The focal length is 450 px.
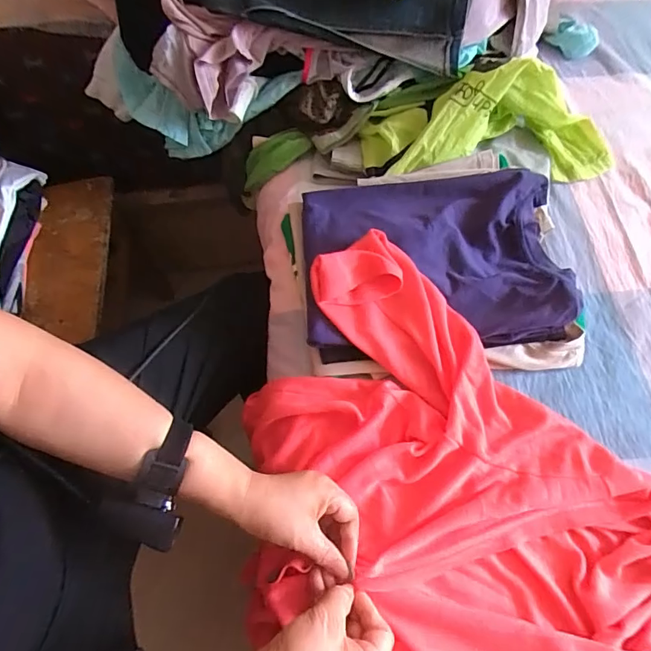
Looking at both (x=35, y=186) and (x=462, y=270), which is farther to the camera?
(x=35, y=186)

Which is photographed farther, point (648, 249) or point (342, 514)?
point (648, 249)

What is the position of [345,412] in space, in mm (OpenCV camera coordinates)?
(22, 95, 496)

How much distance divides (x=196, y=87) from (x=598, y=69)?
0.670 m

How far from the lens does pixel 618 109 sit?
28.25 inches

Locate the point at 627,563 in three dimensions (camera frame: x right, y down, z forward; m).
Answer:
(0.281, 0.222, 0.432)

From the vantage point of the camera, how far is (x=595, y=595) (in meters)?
0.422

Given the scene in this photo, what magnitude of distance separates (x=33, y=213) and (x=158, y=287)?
1.409ft

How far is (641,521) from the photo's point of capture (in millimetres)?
451

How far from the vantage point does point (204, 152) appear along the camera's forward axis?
0.741 meters

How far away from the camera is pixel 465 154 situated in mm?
627

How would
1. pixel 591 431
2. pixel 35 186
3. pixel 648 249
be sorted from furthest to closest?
pixel 35 186 → pixel 648 249 → pixel 591 431

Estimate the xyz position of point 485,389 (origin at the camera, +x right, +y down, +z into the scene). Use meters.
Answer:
(0.177, 0.070, 0.502)

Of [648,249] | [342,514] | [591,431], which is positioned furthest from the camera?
[648,249]

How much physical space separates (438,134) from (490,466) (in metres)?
0.425

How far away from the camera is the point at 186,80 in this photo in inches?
24.79

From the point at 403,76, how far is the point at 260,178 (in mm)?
262

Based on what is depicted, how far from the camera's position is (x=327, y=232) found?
57.2cm

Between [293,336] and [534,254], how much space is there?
1.038ft

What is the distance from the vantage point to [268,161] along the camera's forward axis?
2.276 ft

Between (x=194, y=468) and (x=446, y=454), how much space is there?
25.0 centimetres

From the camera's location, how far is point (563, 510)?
457 millimetres
